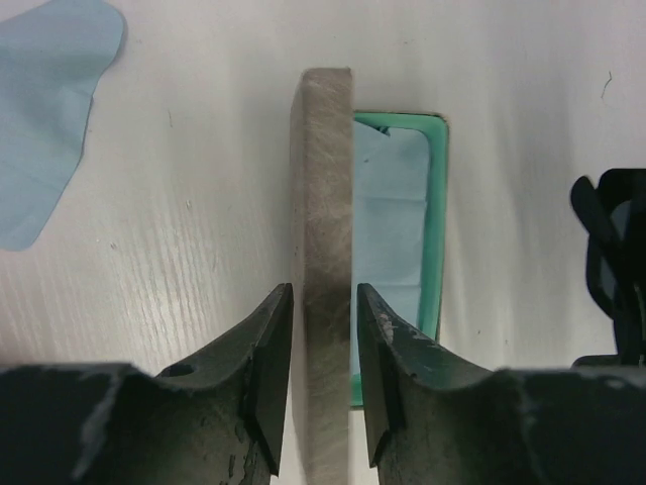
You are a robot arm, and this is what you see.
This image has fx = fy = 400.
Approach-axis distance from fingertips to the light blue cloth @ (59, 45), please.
9.9 centimetres
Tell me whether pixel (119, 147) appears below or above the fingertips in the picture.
above
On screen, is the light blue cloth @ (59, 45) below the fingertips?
no
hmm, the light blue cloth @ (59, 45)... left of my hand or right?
left
